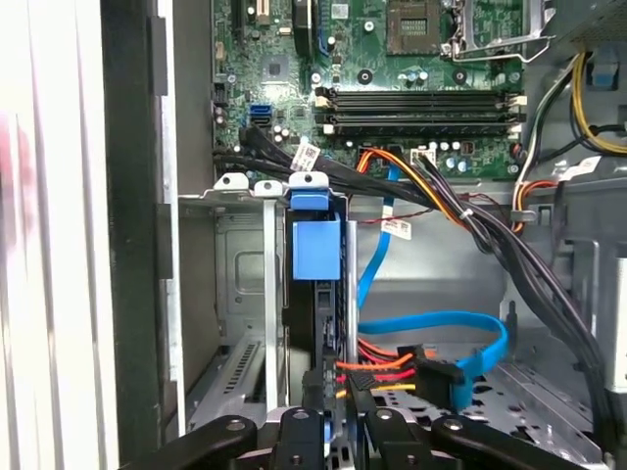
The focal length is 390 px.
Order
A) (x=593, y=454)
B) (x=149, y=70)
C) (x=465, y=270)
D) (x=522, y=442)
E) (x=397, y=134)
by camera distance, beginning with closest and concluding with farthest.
(x=522, y=442), (x=149, y=70), (x=593, y=454), (x=397, y=134), (x=465, y=270)

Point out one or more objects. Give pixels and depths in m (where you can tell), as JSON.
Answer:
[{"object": "disk", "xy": [315, 295], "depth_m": 0.180}, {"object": "blue flat cable", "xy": [431, 319]}]

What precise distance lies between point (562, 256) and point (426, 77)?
163 mm

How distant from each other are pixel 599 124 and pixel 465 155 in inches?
4.71

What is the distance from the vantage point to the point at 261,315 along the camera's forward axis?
0.331 meters

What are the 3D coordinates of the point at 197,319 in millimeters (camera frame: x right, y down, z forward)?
(-76, 54, 259)

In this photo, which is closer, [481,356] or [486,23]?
[481,356]

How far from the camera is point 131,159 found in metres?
0.156

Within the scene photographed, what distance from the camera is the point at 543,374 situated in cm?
28.8

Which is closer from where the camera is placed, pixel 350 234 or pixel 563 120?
pixel 350 234

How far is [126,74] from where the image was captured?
0.504 feet

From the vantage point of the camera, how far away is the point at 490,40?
0.304 m

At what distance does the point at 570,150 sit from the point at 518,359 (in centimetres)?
17.8

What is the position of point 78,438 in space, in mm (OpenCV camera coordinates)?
(-209, 179, 346)

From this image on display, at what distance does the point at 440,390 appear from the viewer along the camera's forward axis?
0.163 m

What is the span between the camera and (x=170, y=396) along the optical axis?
0.168 metres

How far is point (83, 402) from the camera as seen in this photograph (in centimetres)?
34.4

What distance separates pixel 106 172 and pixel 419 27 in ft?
0.868
